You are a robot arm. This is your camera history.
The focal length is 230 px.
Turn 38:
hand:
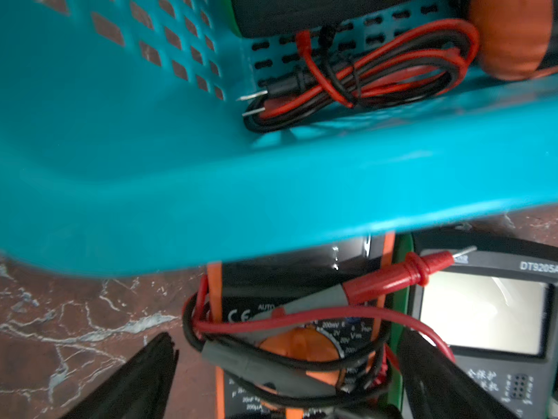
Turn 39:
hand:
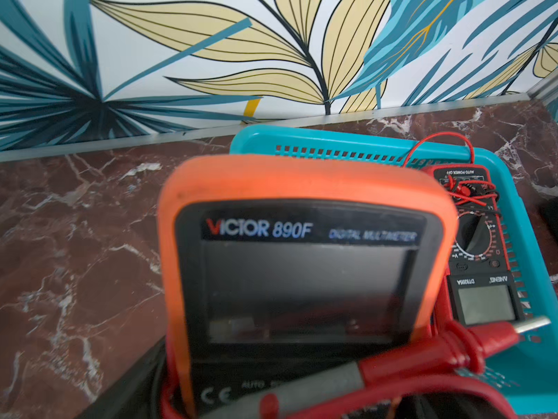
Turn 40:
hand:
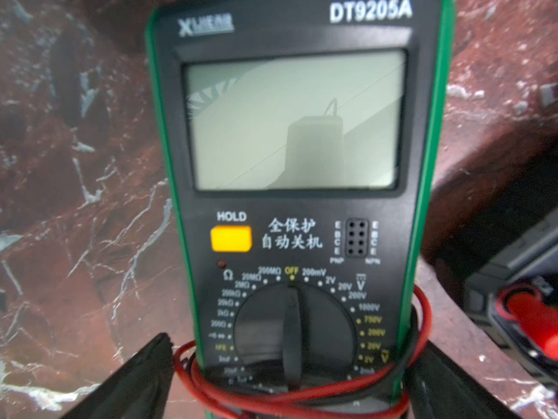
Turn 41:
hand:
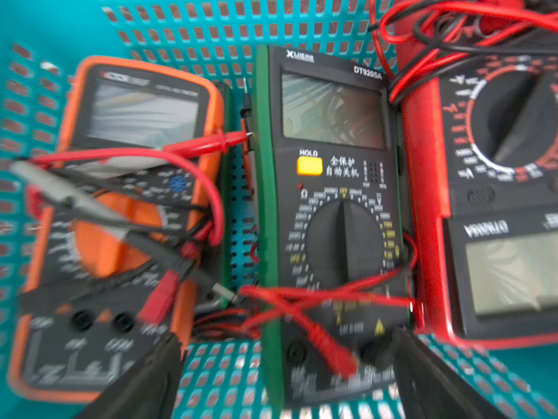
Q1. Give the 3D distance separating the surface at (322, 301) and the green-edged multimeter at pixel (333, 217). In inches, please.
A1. 1.5 inches

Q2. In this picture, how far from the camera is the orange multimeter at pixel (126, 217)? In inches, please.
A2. 4.8 inches

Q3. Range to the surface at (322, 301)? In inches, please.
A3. 4.0 inches

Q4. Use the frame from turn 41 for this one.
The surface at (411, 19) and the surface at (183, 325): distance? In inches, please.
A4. 7.4 inches

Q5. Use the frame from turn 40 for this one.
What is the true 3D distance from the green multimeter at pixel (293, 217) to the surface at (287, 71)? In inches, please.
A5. 1.6 inches

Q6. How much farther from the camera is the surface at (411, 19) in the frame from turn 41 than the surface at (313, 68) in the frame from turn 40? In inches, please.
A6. 1.9 inches

